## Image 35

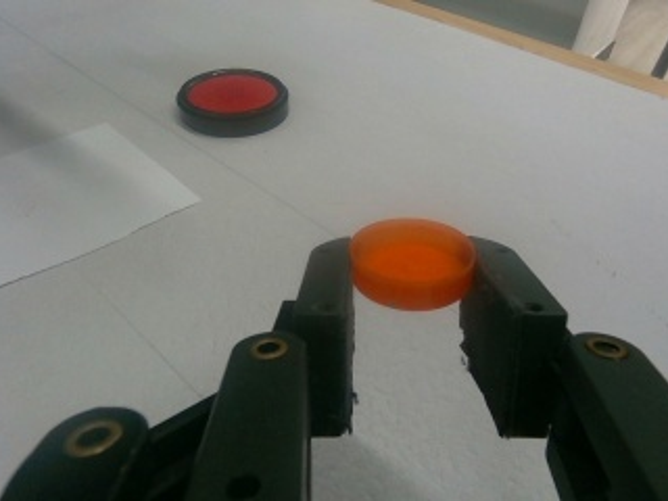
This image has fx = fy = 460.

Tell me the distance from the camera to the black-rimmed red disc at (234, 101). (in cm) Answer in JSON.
{"answer_cm": 28.4}

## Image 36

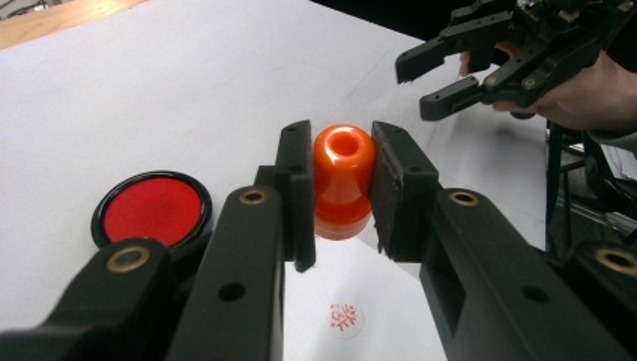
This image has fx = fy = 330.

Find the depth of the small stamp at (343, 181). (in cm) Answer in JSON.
{"answer_cm": 10.0}

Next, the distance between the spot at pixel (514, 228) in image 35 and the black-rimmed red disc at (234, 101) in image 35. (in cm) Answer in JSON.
{"answer_cm": 18.3}

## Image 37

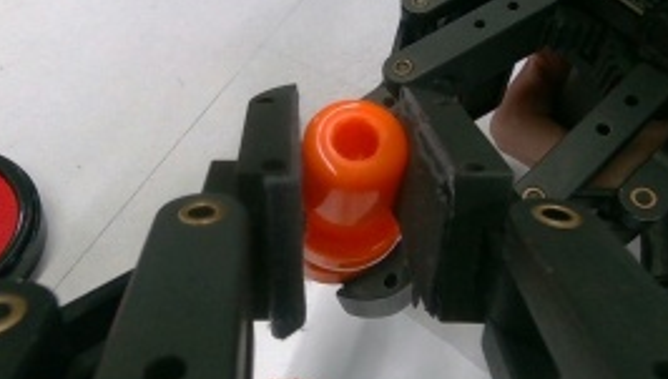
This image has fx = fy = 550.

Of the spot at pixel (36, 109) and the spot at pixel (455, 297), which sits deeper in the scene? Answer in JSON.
{"answer": "spot at pixel (36, 109)"}

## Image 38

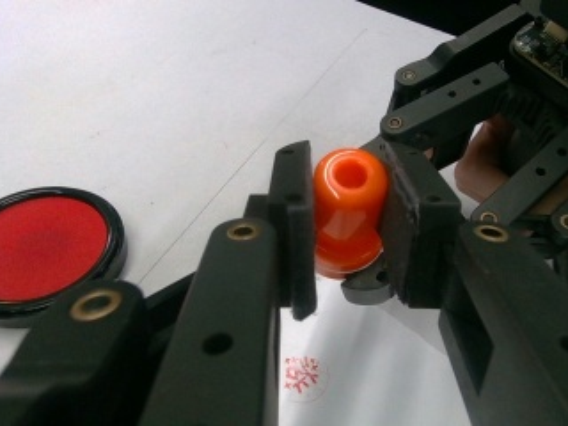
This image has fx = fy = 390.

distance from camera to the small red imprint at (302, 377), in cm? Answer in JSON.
{"answer_cm": 16.8}

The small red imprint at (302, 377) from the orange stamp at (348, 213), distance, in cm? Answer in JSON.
{"answer_cm": 10.3}

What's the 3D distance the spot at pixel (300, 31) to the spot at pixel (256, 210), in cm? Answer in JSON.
{"answer_cm": 32.6}

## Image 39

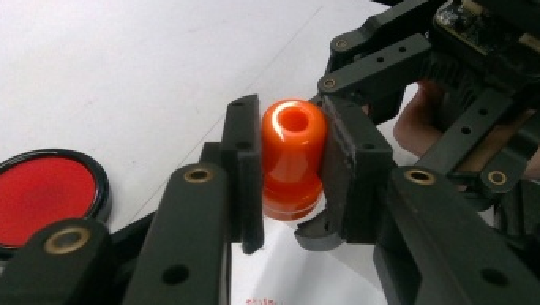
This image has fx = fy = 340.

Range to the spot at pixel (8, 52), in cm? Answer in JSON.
{"answer_cm": 26.7}

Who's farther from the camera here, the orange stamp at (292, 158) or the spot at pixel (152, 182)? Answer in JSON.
{"answer": "spot at pixel (152, 182)"}

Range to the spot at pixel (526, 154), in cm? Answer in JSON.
{"answer_cm": 11.5}

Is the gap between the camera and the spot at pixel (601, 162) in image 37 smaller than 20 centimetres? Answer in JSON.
{"answer": true}

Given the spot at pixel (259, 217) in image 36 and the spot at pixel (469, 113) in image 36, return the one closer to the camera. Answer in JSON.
{"answer": "spot at pixel (259, 217) in image 36"}

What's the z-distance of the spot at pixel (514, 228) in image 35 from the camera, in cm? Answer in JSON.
{"answer_cm": 22.3}

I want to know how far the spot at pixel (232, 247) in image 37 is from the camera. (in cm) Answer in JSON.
{"answer_cm": 6.8}

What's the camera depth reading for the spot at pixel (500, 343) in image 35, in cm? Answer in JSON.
{"answer_cm": 7.6}

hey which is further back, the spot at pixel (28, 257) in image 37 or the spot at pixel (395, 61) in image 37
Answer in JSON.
{"answer": "spot at pixel (28, 257) in image 37"}

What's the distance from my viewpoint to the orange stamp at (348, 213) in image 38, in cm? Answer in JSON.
{"answer_cm": 9.5}

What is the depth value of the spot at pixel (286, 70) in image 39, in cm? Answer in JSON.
{"answer_cm": 30.7}

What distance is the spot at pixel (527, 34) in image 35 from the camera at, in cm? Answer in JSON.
{"answer_cm": 149.2}

